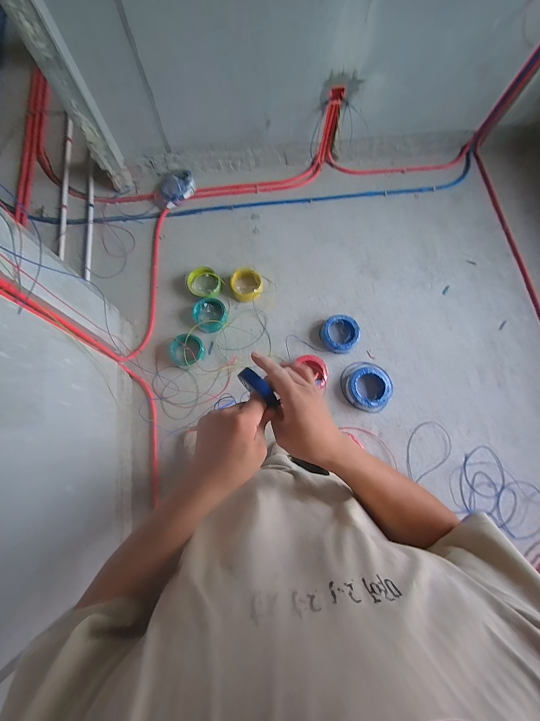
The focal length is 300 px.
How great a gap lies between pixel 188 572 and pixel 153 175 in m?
2.184

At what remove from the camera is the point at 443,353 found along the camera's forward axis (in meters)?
1.622

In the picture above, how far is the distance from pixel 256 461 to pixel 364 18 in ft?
6.320

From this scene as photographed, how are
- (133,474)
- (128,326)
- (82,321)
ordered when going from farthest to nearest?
(128,326) → (133,474) → (82,321)

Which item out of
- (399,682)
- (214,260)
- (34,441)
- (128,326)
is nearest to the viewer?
(399,682)

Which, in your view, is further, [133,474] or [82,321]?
[133,474]

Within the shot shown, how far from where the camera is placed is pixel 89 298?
1.190 meters

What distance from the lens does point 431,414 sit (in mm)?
1523

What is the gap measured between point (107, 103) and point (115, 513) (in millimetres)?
1955

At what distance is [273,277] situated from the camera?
67.94 inches

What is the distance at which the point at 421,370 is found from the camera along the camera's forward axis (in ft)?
5.233

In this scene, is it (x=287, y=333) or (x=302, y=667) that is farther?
(x=287, y=333)

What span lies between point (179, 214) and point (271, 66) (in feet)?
2.776

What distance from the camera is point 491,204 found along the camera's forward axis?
6.004 ft

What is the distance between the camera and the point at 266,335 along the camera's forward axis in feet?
5.356

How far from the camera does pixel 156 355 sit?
1.564 meters

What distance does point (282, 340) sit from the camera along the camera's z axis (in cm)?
162.0

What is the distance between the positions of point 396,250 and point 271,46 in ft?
3.847

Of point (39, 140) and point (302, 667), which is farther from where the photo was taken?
point (39, 140)

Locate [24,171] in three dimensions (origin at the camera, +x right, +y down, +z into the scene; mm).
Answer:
(-1504, -1158, 1830)

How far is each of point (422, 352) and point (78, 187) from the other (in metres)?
2.256

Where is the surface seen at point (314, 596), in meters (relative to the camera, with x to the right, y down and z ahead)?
(0.035, 0.183, 0.231)

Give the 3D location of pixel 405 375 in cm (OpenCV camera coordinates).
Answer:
(71.8, 8.0, 158.3)
